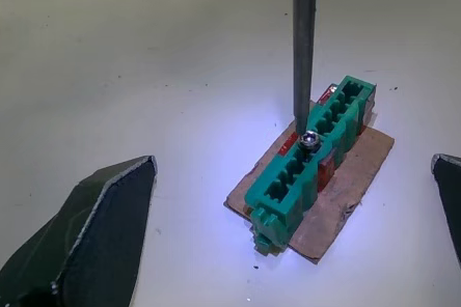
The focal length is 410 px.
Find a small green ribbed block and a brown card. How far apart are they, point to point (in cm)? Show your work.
Small green ribbed block: at (282, 192), depth ≈ 9.5 cm
Brown card: at (339, 199), depth ≈ 10.3 cm
Difference in the image plane ≈ 1.5 cm
Depth difference = 10.3 - 9.5 = 0.8 cm
Distance = √(difference in the image plane² + depth difference²) = √(1.5² + 0.8²) = 1.7 cm
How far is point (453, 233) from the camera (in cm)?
9.4
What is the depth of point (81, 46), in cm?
14.9
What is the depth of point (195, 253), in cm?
9.9
